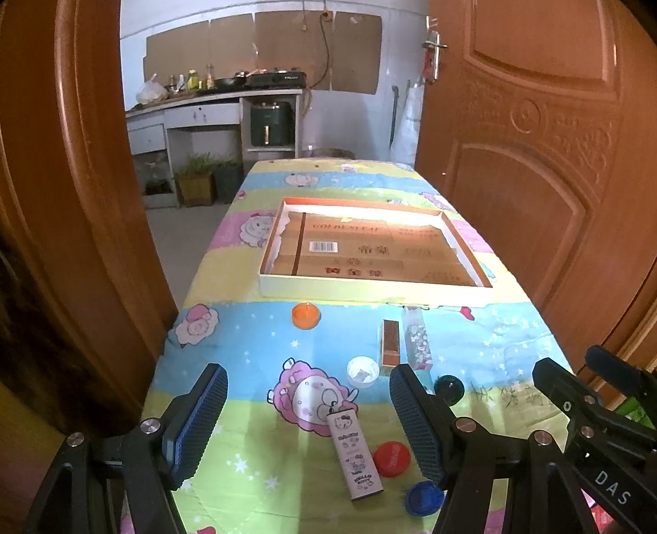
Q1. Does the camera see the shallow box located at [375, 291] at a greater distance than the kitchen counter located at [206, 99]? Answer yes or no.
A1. No.

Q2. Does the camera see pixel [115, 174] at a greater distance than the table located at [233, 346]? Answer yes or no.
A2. No.

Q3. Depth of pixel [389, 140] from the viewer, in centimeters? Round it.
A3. About 201 centimeters from the camera.

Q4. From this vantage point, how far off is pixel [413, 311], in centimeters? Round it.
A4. Roughly 31 centimeters from the viewpoint.

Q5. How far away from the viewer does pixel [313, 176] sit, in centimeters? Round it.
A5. Around 71 centimeters.

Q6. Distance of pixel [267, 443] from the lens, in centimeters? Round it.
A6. Approximately 19 centimeters.

